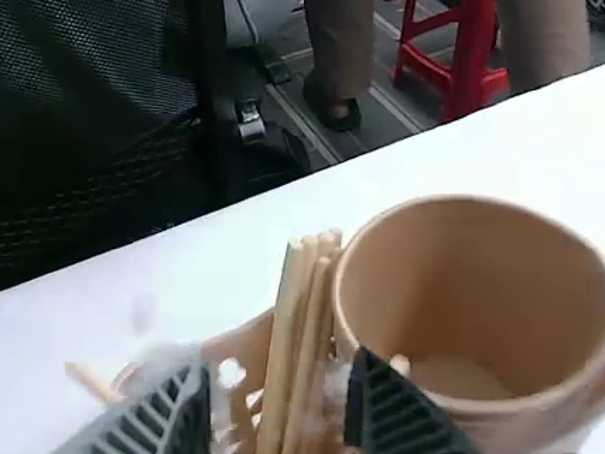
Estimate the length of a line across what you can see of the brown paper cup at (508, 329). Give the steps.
Actual span ≈ 7.3 cm
Edge pixels: (358, 232), (594, 385)
Span in the image = √((594 - 358)² + (385 - 232)²) = 281 px
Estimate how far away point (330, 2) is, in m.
1.494
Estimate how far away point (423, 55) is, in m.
1.894
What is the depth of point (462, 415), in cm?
15.3
